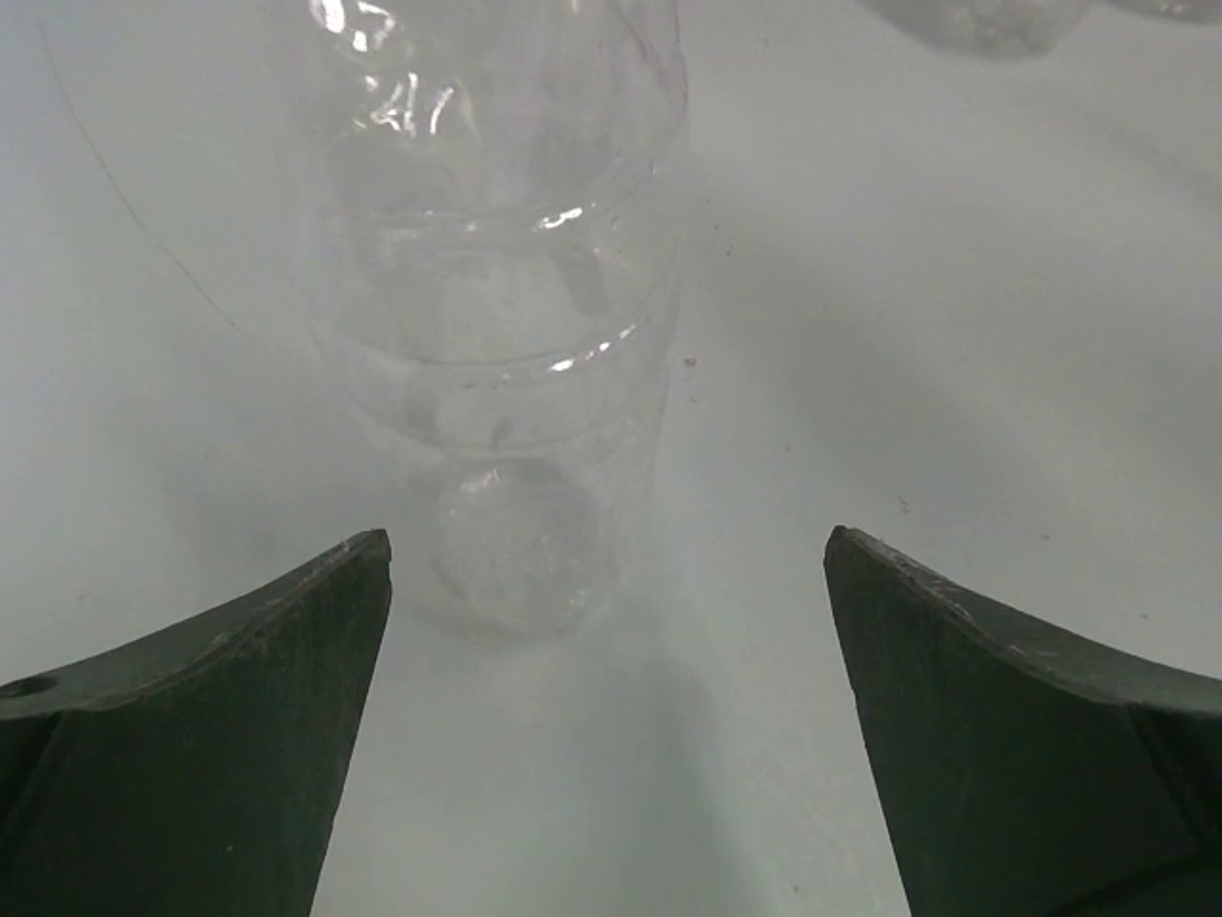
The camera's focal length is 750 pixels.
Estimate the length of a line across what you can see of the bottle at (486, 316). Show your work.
True size ≈ 13.2 cm
Edge pixels: (316, 316), (674, 316)
Apparent size = 674 − 316 = 358 px
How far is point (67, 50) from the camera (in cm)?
36.2
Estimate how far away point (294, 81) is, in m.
0.351
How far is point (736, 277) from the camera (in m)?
0.286
